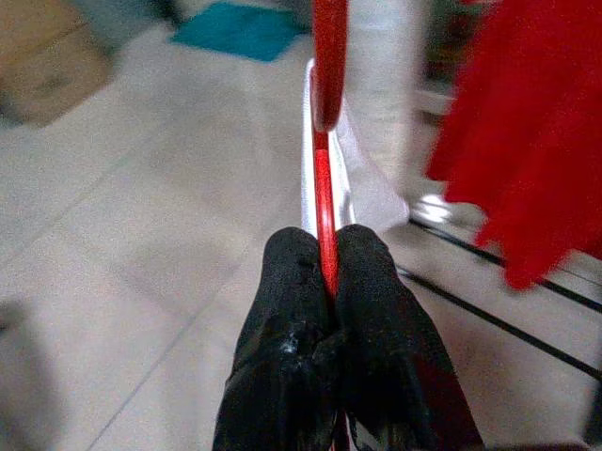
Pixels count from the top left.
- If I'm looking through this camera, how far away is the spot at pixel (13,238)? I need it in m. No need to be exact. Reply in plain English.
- Depth: 0.98 m.
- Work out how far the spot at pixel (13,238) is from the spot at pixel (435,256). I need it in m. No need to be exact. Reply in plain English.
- It's about 1.08 m.
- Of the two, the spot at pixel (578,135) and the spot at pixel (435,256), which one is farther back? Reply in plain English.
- Looks like the spot at pixel (435,256).
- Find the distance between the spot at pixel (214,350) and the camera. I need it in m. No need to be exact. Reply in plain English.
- 0.82 m from the camera.
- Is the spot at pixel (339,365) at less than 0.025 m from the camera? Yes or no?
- No.
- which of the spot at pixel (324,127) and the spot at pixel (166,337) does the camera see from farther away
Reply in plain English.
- The spot at pixel (166,337) sits farther back.
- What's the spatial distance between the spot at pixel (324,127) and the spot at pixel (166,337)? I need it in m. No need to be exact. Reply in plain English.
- They're about 0.86 m apart.
